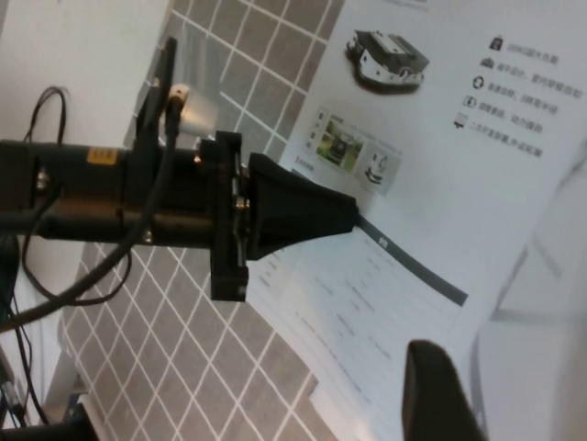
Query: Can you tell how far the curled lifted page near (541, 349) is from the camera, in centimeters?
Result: 26.6 cm
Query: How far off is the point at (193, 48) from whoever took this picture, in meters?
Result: 0.305 m
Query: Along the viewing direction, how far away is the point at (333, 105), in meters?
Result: 0.414 m
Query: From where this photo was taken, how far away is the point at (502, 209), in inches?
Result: 11.5 in
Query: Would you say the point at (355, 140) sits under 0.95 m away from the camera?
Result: yes
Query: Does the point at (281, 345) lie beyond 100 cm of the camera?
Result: no
